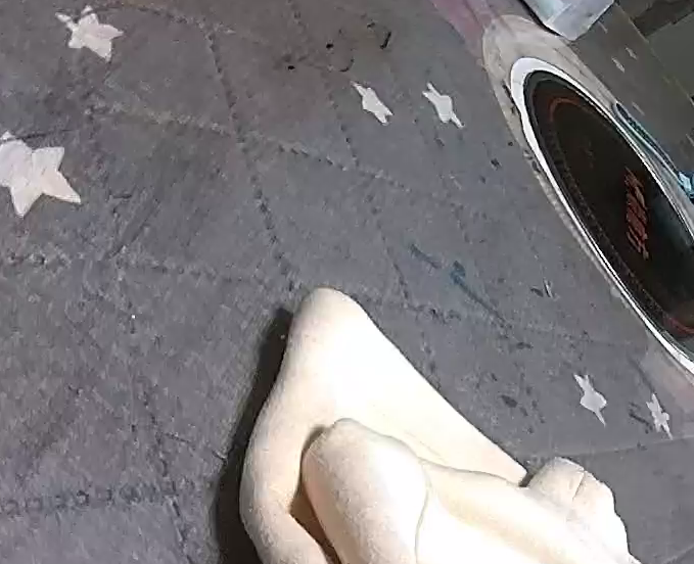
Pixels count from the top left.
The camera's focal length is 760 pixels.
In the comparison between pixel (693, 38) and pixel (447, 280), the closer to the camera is pixel (447, 280).
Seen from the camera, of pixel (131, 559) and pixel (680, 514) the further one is pixel (680, 514).
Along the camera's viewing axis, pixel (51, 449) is 5.5 inches out.
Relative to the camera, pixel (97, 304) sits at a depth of 6.5 inches.
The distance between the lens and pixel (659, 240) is 20.1 inches.
